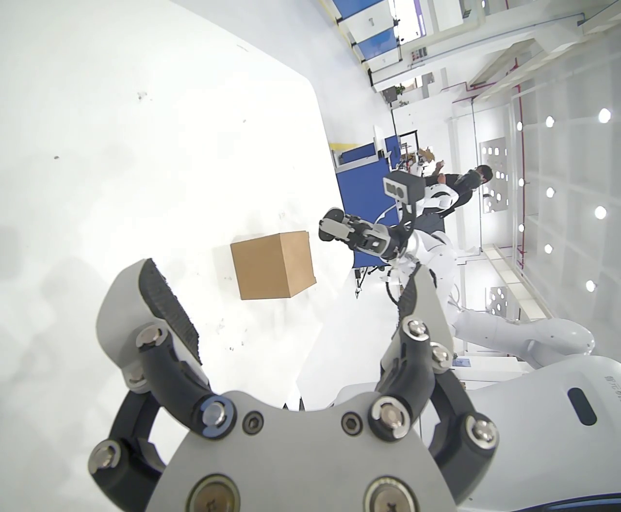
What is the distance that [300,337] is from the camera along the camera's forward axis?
1.488 feet

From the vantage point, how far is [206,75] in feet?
0.996

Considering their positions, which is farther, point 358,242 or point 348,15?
point 348,15

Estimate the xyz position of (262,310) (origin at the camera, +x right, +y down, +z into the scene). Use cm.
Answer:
(-6.2, 7.4, 36.2)

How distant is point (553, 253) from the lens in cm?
531.3

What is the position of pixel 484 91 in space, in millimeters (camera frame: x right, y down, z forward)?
(4809, -4517, 5701)

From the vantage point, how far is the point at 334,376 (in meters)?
2.344

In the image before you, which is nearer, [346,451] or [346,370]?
[346,451]

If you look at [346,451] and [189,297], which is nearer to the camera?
[346,451]

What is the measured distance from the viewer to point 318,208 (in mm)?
606

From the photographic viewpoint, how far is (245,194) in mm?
355

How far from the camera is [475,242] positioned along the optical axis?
6445 millimetres

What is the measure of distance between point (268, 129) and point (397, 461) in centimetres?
49.1

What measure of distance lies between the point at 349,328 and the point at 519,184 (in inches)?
256.45

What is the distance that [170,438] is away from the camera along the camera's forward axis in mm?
212

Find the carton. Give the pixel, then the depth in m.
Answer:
(272,264), 0.295 m

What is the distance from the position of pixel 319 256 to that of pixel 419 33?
621.7cm

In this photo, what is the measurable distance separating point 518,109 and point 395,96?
312.2cm
